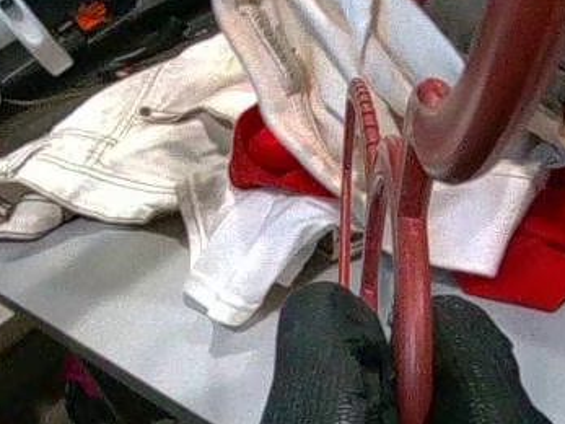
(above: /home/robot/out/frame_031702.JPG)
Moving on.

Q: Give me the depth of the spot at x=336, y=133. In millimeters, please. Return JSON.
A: {"value_mm": 307}
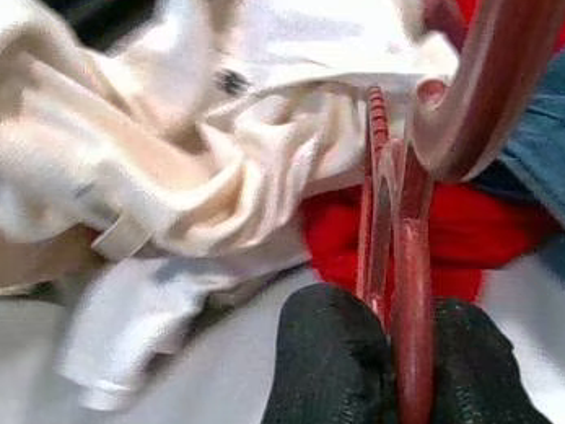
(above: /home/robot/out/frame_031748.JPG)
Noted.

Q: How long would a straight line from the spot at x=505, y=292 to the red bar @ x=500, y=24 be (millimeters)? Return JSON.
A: {"value_mm": 222}
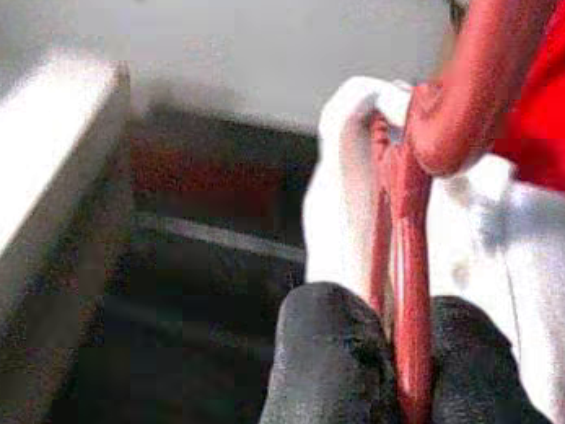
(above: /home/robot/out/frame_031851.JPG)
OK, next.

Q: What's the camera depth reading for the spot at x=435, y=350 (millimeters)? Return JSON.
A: {"value_mm": 75}
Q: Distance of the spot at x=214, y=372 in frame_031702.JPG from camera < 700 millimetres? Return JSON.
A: {"value": true}
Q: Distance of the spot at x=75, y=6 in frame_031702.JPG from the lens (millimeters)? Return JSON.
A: {"value_mm": 260}
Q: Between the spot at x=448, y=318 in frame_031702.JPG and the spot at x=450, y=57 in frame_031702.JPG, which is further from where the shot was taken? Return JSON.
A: {"value": "spot at x=450, y=57 in frame_031702.JPG"}
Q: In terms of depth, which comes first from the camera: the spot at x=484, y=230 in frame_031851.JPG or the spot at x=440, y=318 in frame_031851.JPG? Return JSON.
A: {"value": "spot at x=440, y=318 in frame_031851.JPG"}
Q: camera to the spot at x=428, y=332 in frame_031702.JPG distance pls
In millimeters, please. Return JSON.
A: {"value_mm": 73}
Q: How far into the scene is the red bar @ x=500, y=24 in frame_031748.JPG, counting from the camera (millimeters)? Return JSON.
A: {"value_mm": 49}
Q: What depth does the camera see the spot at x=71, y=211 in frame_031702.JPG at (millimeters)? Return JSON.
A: {"value_mm": 515}
